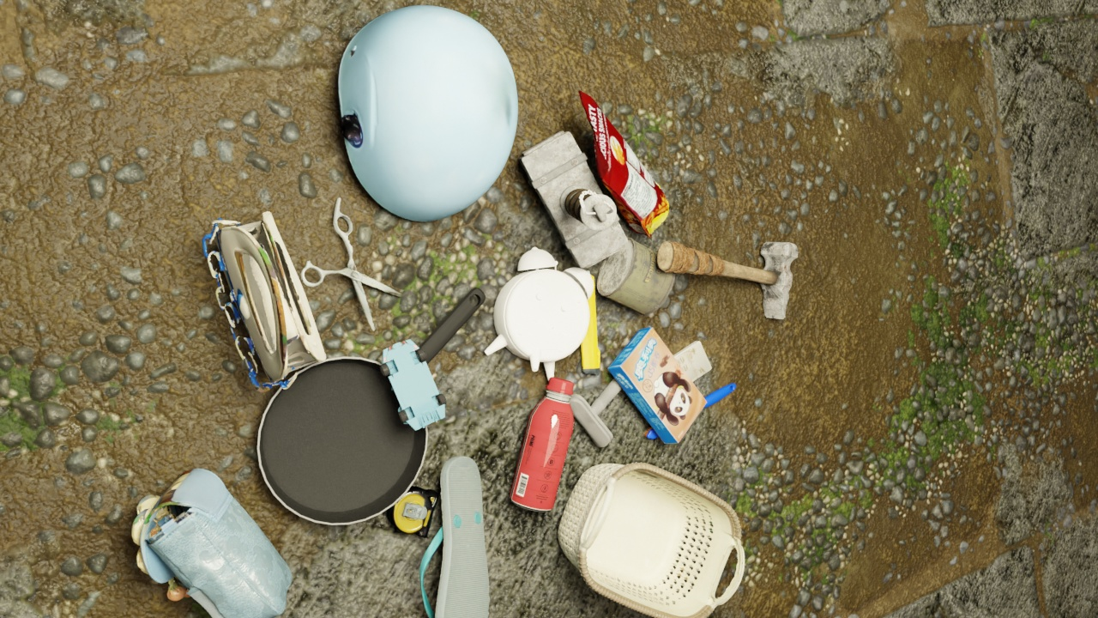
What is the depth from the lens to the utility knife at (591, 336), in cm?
113.2
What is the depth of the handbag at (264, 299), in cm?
86.4
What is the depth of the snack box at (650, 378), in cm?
114.5
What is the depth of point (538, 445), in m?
1.037
